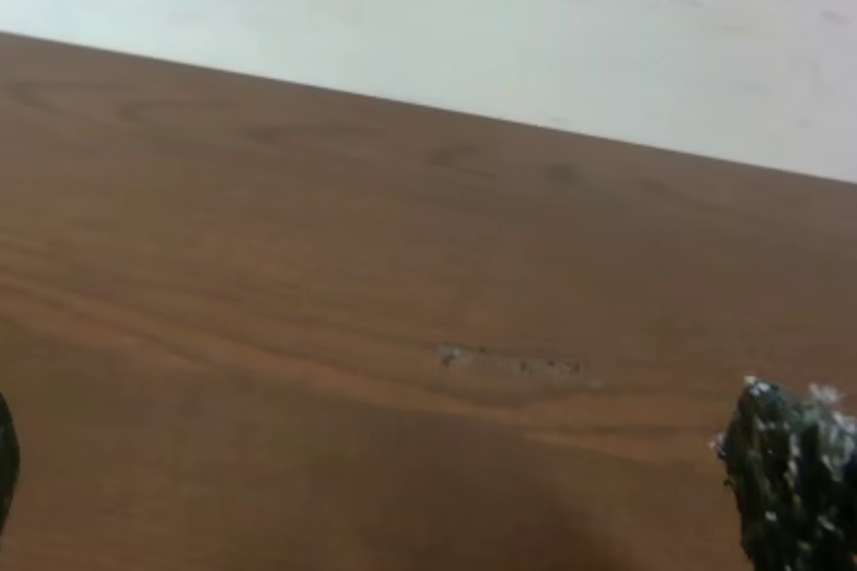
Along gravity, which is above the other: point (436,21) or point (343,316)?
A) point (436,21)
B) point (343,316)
A)
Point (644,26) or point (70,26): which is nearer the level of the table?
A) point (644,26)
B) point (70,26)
B)
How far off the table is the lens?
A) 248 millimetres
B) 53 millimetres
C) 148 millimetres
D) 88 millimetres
A)
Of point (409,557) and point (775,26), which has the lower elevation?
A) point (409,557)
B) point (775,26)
A)
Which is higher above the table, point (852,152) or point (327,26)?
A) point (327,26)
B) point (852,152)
A)
